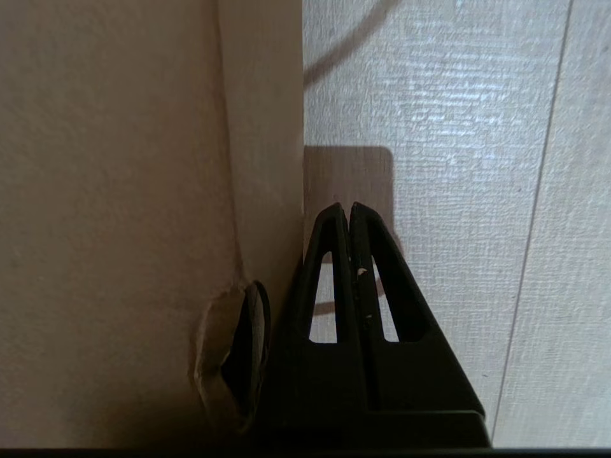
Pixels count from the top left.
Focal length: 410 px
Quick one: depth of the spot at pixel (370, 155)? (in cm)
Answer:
17.9 centimetres
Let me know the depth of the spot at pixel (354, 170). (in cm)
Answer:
18.2 centimetres
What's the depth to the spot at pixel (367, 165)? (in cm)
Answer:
18.1 centimetres
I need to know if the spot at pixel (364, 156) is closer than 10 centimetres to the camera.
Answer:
No
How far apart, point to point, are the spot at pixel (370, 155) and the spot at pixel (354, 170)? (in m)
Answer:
0.009 metres
